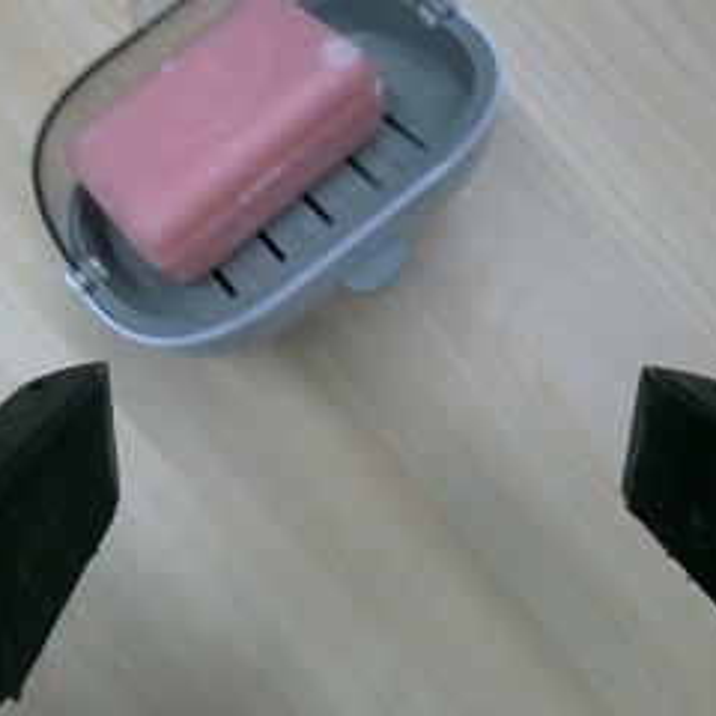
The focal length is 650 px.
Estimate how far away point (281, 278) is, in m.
0.166
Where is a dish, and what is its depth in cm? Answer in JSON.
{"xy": [338, 275], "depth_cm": 17.5}
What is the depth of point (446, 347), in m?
0.221
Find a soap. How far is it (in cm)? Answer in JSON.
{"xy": [228, 132], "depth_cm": 15.9}
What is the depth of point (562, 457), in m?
0.219
